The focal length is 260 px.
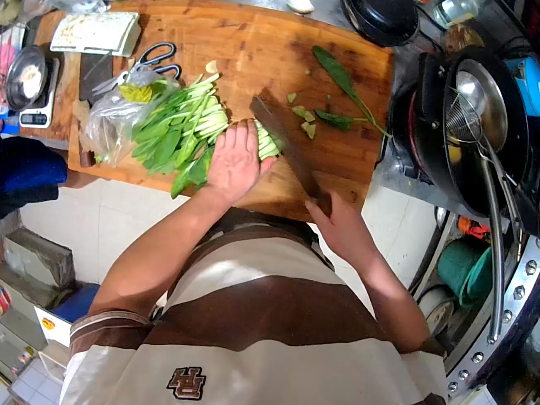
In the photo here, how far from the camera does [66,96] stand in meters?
0.403

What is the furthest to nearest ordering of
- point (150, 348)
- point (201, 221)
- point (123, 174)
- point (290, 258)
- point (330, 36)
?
point (123, 174), point (330, 36), point (201, 221), point (290, 258), point (150, 348)

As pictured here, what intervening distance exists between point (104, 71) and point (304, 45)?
1.359 feet

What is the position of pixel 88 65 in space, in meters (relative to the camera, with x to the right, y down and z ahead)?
(-0.382, -0.301, 0.385)

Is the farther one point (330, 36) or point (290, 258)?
point (330, 36)

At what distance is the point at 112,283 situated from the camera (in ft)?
0.867

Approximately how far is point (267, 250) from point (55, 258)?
5.448 feet

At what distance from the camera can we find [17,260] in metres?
1.123

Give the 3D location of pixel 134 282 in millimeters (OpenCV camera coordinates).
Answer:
(-164, 101, 271)

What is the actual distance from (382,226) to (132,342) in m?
1.473

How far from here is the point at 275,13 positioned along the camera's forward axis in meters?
0.411

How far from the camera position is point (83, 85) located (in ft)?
1.302

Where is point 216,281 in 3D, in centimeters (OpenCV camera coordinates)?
(-6.8, 10.3, 31.3)

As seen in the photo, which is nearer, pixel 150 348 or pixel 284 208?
pixel 150 348

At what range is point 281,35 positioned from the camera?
42.1 centimetres

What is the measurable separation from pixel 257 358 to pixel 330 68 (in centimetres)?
47.8

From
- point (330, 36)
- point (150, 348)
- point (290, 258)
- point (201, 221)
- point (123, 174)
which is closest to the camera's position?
point (150, 348)

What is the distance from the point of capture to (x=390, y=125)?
19.18 inches

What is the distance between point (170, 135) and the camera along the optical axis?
391 millimetres

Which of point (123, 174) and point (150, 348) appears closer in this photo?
point (150, 348)

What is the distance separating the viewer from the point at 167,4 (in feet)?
1.243

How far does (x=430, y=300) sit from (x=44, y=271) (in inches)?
96.88

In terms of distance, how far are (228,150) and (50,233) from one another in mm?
1757
